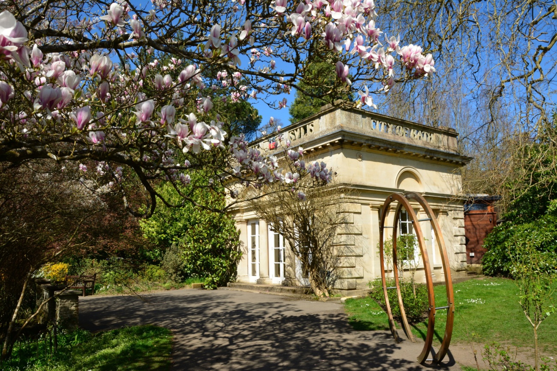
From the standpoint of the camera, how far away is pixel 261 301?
38.6ft

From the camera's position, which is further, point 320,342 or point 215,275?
point 215,275

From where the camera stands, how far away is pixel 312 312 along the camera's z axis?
9609mm

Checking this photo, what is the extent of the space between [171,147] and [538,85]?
19.2 feet

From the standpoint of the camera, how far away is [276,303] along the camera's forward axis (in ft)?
36.8

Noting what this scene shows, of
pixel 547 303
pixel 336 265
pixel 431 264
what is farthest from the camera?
pixel 431 264

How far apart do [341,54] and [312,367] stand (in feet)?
13.5

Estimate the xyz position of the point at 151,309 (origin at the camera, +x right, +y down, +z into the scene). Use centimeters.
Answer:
(-350, 340, 1111)

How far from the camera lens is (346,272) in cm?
1184

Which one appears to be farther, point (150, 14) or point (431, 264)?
point (431, 264)

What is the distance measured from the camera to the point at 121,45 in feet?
13.2

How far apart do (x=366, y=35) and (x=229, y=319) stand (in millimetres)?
7378

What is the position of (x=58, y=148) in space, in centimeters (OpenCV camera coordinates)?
(-427, -72, 786)

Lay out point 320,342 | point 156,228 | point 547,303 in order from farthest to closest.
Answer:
point 156,228, point 547,303, point 320,342

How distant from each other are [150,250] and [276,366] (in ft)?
47.3

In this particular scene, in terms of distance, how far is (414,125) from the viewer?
1459cm

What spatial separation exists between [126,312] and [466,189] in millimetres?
9716

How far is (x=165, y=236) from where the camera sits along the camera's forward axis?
1875 cm

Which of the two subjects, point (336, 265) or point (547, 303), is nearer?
point (547, 303)

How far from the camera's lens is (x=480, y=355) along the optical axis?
231 inches

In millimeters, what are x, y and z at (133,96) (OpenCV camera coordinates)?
(-1597, -974, 4445)

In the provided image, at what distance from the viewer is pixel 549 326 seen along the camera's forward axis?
7180 mm

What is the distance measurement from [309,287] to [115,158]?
9517mm
